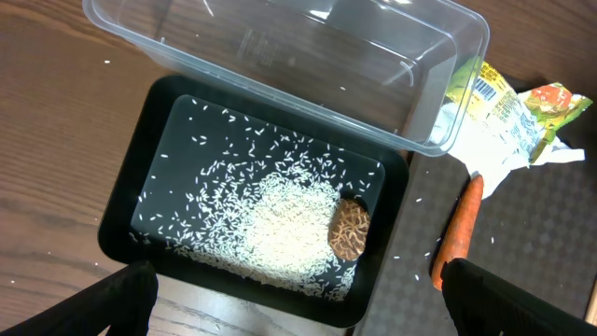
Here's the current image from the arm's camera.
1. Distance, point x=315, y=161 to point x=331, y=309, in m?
0.162 metres.
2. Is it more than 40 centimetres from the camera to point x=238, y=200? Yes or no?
No.
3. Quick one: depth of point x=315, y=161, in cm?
33.8 centimetres.
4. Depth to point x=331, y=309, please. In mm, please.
330 millimetres.
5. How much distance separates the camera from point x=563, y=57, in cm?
37.4 centimetres.
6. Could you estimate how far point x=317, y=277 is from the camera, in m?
0.334 metres.
